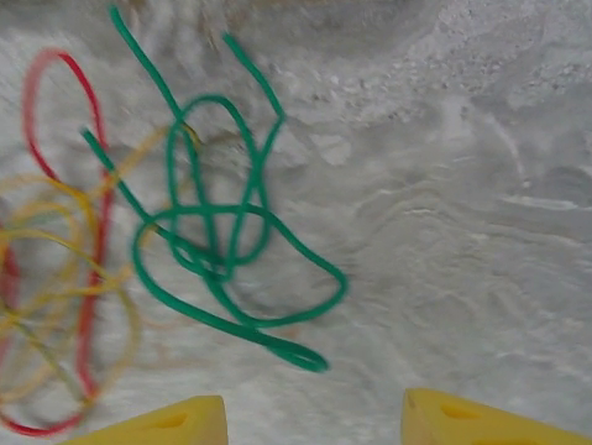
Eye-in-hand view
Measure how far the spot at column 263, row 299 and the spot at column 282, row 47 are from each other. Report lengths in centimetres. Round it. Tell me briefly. ~10 centimeters
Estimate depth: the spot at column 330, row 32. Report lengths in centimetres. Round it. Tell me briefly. About 19 centimeters from the camera.
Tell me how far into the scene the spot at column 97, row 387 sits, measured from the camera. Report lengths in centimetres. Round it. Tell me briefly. The camera is 19 centimeters from the spot at column 97, row 387.
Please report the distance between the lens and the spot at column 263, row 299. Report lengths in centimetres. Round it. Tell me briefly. It's roughly 18 centimeters from the lens.
